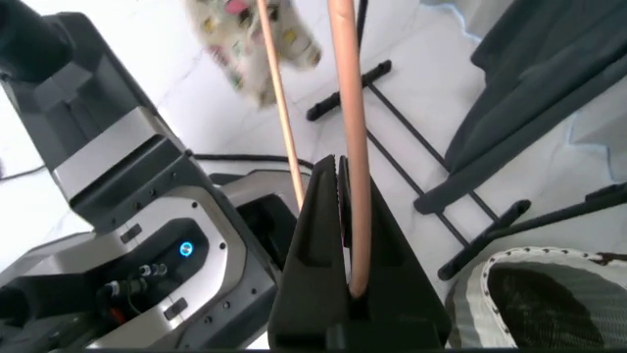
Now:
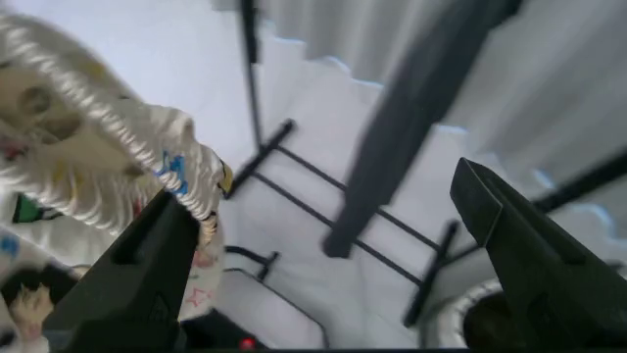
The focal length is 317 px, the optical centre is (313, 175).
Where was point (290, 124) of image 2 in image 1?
[388, 65]
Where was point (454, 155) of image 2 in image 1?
[552, 137]
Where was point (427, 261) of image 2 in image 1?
[483, 230]
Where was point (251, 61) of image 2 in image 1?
out of view
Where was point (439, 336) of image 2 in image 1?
[468, 284]
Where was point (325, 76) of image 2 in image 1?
[437, 25]
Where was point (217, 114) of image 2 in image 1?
[321, 41]
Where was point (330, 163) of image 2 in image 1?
[416, 112]
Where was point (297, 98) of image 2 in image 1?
[401, 42]
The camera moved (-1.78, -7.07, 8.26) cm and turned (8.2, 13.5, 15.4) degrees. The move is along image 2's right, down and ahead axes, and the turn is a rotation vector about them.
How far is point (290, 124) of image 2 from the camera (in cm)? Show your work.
Match in image 1: (388, 65)
Lens distortion: small
Without the rotation = (388, 65) rotated by (-8.2, -13.5, -15.4) degrees = (287, 110)
Disparity in y = 110 − 124 = -14 px
Pixels from centre = 110 − 175 = -65 px
Depth = (focal length × move down − pixels from centre × move ahead) ÷ disparity = (317 × (-7.07) − (-65) × 8.26) ÷ (-14) = (-2241.19 − (-536.9)) ÷ (-14) = -1704.29 ÷ (-14) = 121.7 cm
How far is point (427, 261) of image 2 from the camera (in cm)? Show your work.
Match in image 1: (483, 230)
Lens distortion: small
Without the rotation = (483, 230) rotated by (-8.2, -13.5, -15.4) degrees = (413, 235)
Disparity in y = 235 − 261 = -26 px
Pixels from centre = 235 − 175 = 60 px
Depth = (focal length × move down − pixels from centre × move ahead) ÷ disparity = (317 × (-7.07) − 60 × 8.26) ÷ (-26) = (-2241.19 − 495.6) ÷ (-26) = -2736.79 ÷ (-26) = 105.3 cm
